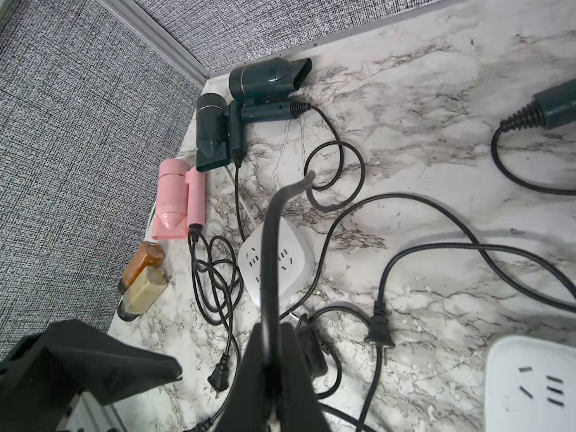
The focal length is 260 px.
Check the length of the pink blow dryer.
(a) 15.8 cm
(b) 3.6 cm
(c) 7.5 cm
(d) 1.7 cm

(a)

What's the minimum gripper opening that fits around the pink blow dryer?
(a) 19.4 cm
(b) 4.9 cm
(c) 9.7 cm
(d) 38.6 cm

(c)

What is the depth value of the black plug at (x=219, y=376)?
(a) 35.8 cm
(b) 23.3 cm
(c) 55.1 cm

(a)

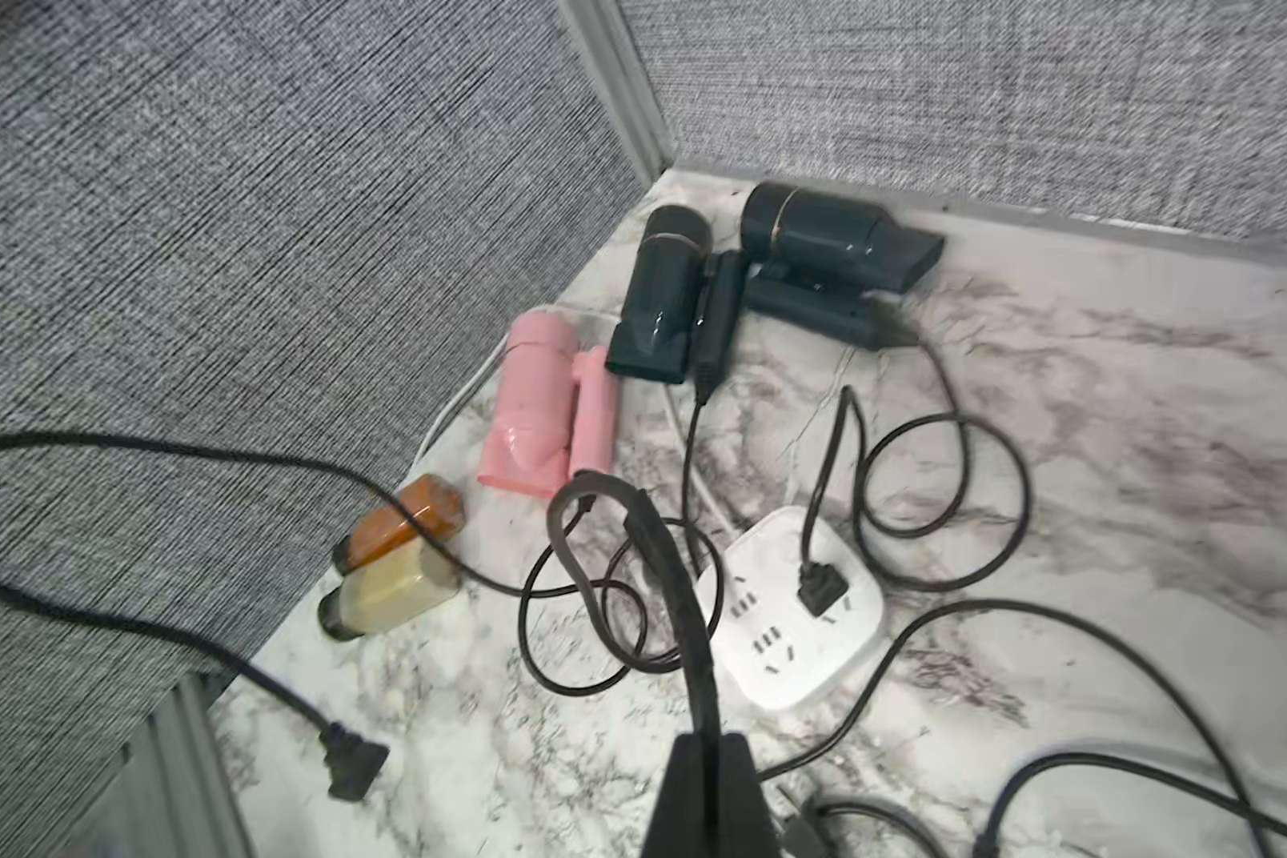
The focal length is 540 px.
What is the depth value of the pink blow dryer?
(a) 26.7 cm
(b) 132.1 cm
(c) 77.5 cm
(d) 45.5 cm

(d)

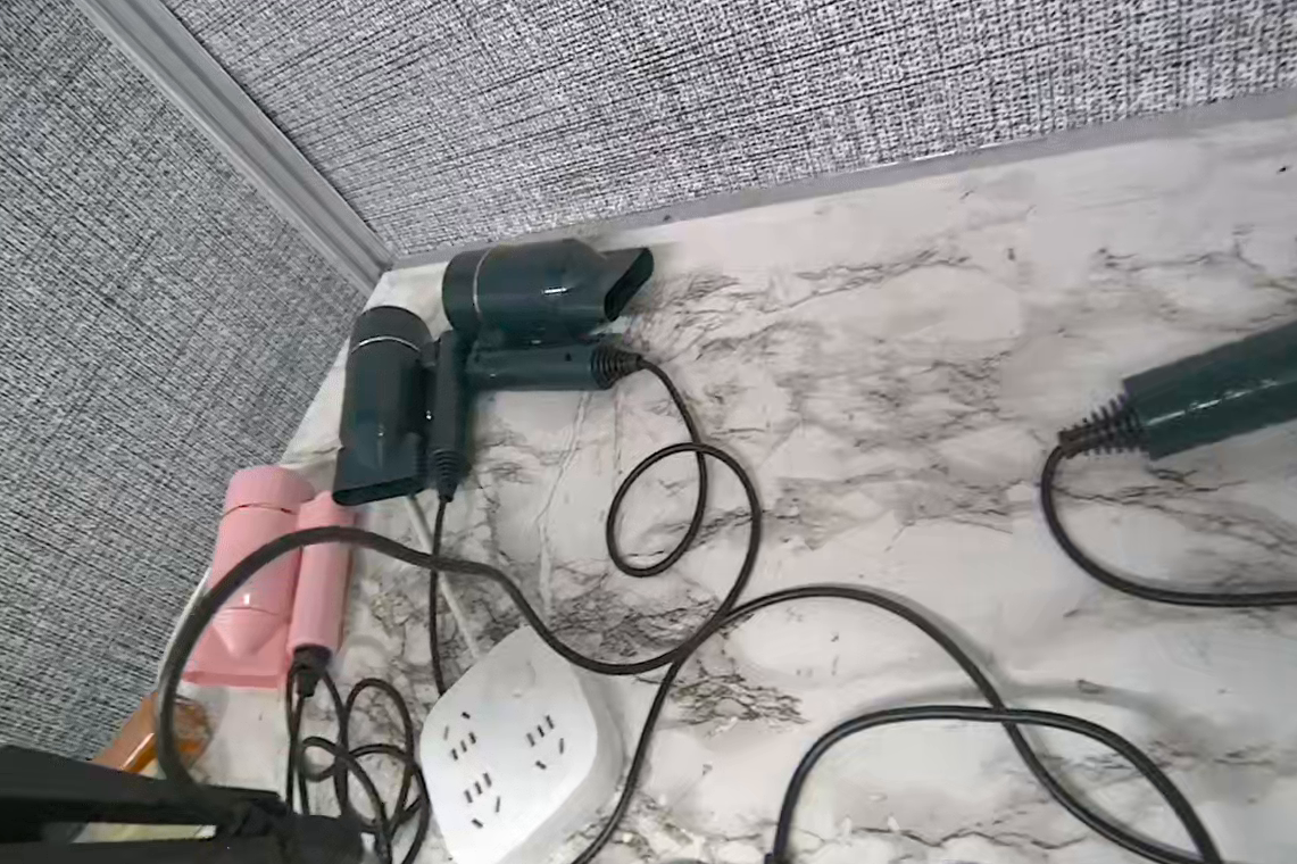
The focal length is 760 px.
What is the depth value of the pink blow dryer?
(a) 14.8 cm
(b) 35.5 cm
(c) 22.9 cm
(d) 55.0 cm

(d)

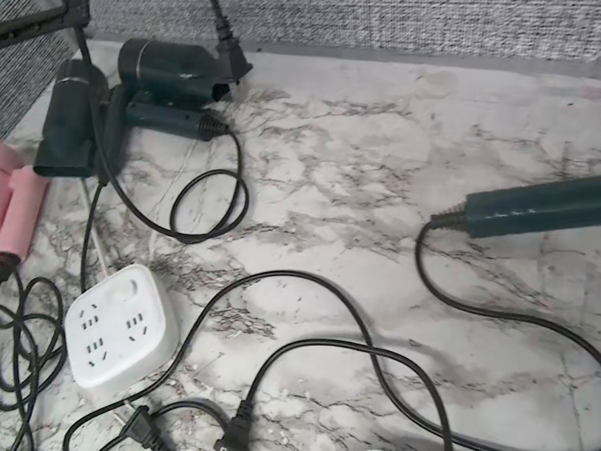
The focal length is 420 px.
What is the depth value of the white power strip at (x=121, y=327)?
(a) 74.3 cm
(b) 39.2 cm

(b)

